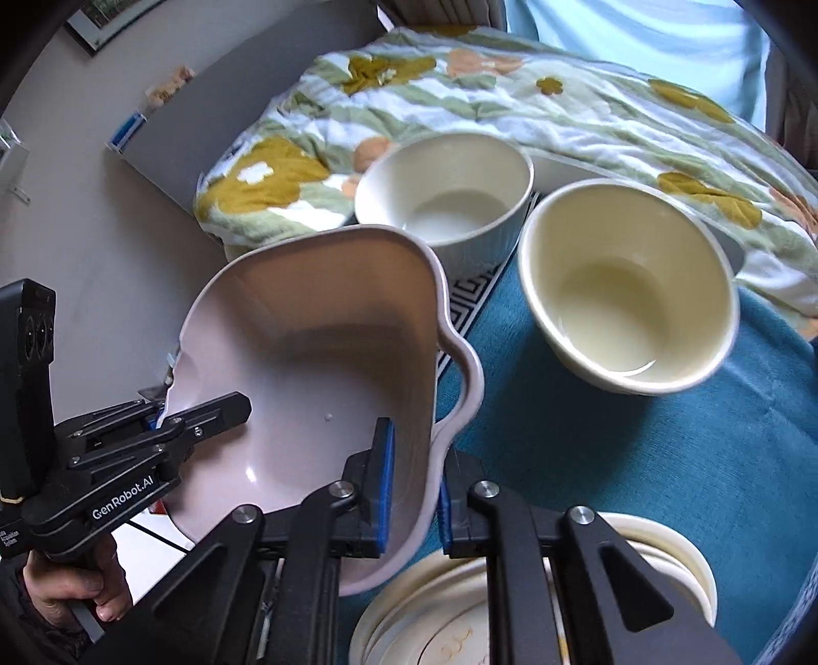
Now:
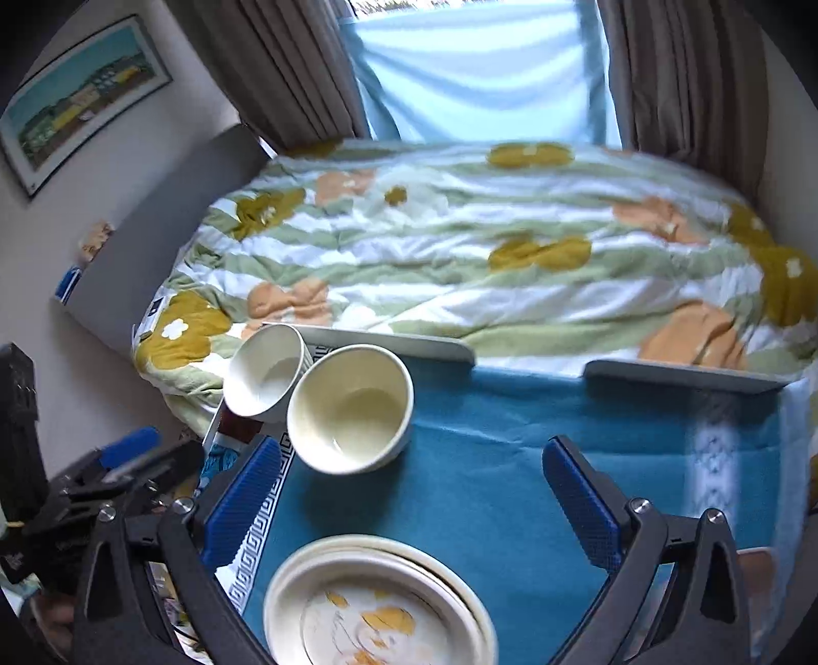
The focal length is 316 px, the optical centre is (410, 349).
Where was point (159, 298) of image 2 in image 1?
[239, 144]
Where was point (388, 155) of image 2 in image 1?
[530, 52]
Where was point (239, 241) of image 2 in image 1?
[349, 95]
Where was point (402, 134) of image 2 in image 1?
[543, 39]
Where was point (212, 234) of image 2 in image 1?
[316, 84]
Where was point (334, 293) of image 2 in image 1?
hidden
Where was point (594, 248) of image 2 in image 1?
[764, 217]
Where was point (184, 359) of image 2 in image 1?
[263, 204]
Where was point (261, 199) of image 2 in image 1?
[379, 62]
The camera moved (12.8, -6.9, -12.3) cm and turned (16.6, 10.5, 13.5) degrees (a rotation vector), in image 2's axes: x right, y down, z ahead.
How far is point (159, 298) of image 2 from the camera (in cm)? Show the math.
In image 1: (239, 144)
Lens distortion: too large to triangulate
Depth ≈ 74.1 cm
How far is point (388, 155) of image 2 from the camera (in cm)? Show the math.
In image 1: (530, 52)
Lens distortion: too large to triangulate
Depth ≈ 106.7 cm
